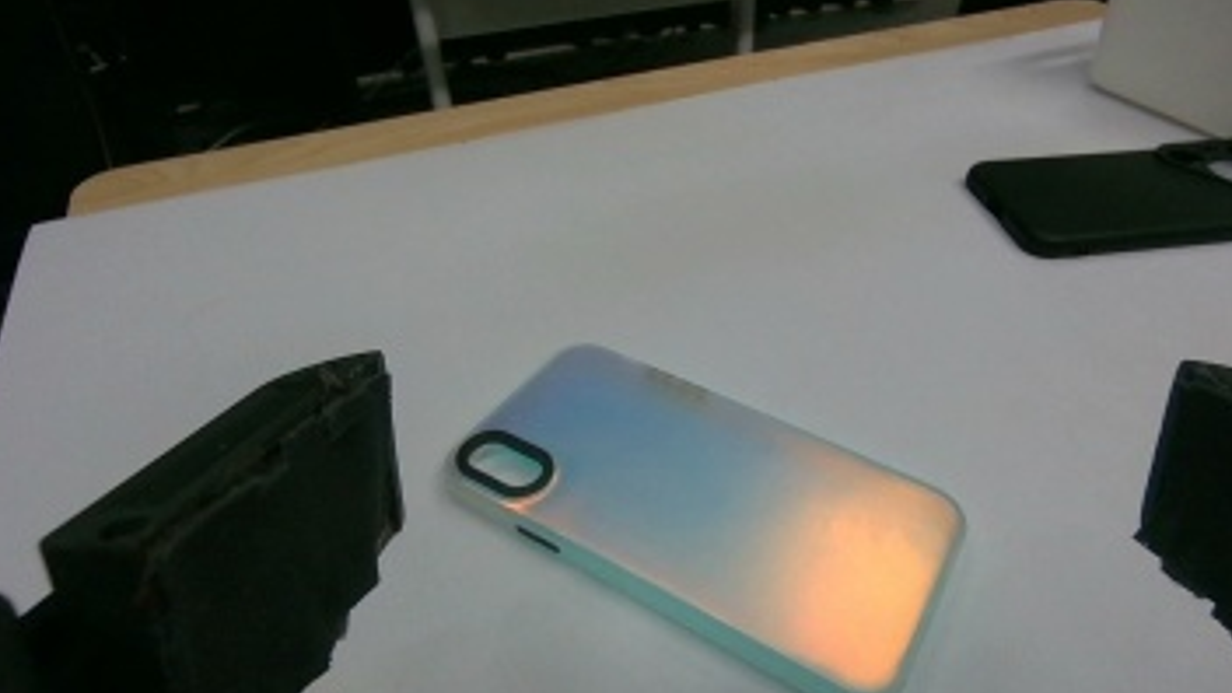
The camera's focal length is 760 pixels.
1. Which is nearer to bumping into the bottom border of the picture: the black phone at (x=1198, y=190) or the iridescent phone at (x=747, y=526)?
the iridescent phone
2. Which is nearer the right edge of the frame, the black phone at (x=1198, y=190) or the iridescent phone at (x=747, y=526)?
the black phone
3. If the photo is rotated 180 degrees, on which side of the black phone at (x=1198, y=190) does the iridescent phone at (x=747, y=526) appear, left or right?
right
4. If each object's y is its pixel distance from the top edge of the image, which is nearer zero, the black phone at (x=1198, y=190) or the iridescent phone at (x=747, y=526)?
the black phone
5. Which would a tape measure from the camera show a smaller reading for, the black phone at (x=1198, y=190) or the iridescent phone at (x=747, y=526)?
the iridescent phone
